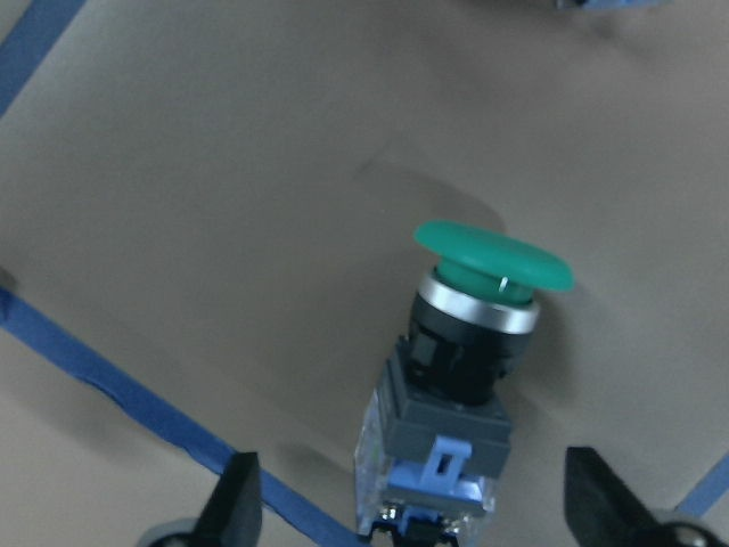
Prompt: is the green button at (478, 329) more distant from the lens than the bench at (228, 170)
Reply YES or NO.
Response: NO.

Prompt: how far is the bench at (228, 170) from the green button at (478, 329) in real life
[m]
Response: About 0.081 m.

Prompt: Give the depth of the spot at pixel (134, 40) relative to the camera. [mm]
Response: About 139 mm.

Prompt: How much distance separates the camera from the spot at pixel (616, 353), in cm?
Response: About 16.4 cm.

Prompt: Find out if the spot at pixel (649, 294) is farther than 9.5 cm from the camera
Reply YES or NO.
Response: YES.

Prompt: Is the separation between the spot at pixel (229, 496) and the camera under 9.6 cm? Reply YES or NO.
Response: NO.

